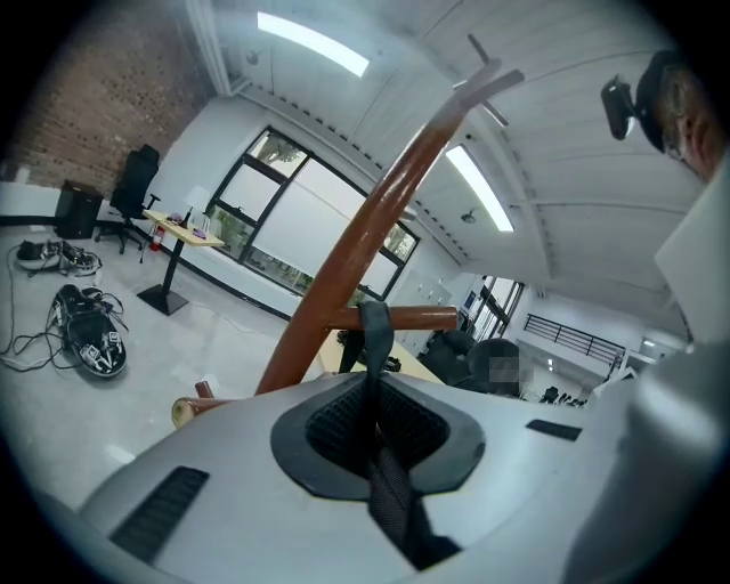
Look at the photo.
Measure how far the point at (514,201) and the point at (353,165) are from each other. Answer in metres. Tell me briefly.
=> approx 2.31 meters
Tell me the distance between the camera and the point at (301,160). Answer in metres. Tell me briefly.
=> The camera is 2.25 meters from the point at (301,160).
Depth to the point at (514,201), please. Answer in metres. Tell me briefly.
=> 1.50 meters, roughly.
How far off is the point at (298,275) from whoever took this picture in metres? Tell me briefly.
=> 2.68 meters.
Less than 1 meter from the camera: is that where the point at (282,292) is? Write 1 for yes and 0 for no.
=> 0
